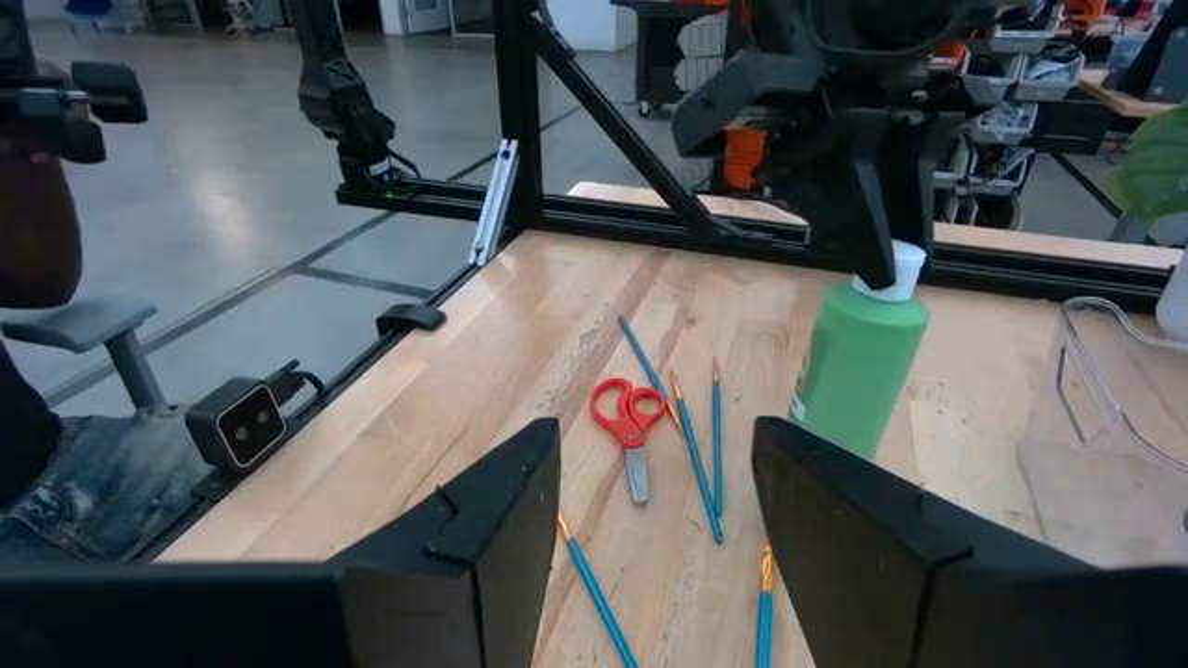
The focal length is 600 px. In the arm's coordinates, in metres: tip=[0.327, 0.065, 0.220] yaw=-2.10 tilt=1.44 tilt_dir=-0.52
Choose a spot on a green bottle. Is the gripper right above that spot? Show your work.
Green bottle: pixel (873, 321)
Going straight down, the gripper lands: below the image
Offset right in the image ≈ 0.116 m
Offset up in the image ≈ 0.157 m
Image right, in the arm's axes = (cos(yaw), sin(yaw)) = (cos(-2.10), sin(-2.10)) = (-0.505, -0.863)
Image up, in the arm's axes = (-sin(yaw), cos(yaw)) = (0.863, -0.505)
Move = offset right * image right + offset up * image up = 0.116 * (-0.505, -0.863) + 0.157 * (0.863, -0.505) = (0.077, -0.179) m
Goal = tip + move = (0.327, 0.065) + (0.077, -0.179) = (0.404, -0.114) m
Length of the move = sqrt(0.077^2 + (-0.179)^2) = 0.195 m
Lined up (within 0.02 m)? 0.195 >= 0.02, so no
